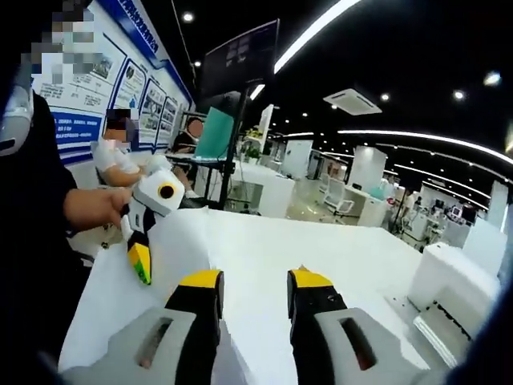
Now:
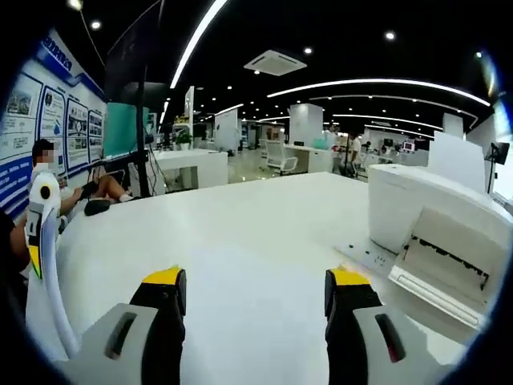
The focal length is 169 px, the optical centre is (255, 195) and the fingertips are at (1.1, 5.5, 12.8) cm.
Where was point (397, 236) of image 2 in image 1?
[424, 298]
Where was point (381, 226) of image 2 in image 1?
[417, 289]
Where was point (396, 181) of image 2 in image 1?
[437, 262]
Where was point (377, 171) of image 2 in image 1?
[427, 253]
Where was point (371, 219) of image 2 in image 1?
[412, 285]
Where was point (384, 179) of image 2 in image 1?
[430, 260]
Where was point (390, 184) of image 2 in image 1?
[433, 263]
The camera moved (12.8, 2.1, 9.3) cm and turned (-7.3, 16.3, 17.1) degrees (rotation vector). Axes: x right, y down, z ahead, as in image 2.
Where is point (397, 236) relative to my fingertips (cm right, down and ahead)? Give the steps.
Match in image 1: (424, 298)
Lens distortion: too large to triangulate
Estimated depth ≈ 20.1 cm
Right of the camera ≈ 23.6 cm
Down from the camera ≈ 6.8 cm
Offset = (right, down, depth) − fingertips = (23.6, 6.8, 20.1) − (1.1, 5.5, 12.8) = (22.5, 1.3, 7.3) cm
Would closing now pinch that exact spot? no
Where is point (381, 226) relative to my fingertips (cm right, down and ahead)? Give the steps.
Match in image 1: (417, 289)
Lens distortion: too large to triangulate
Estimated depth ≈ 22.9 cm
Right of the camera ≈ 21.7 cm
Down from the camera ≈ 5.4 cm
Offset = (right, down, depth) − fingertips = (21.7, 5.4, 22.9) − (1.1, 5.5, 12.8) = (20.6, -0.1, 10.1) cm
Would closing now pinch that exact spot? no
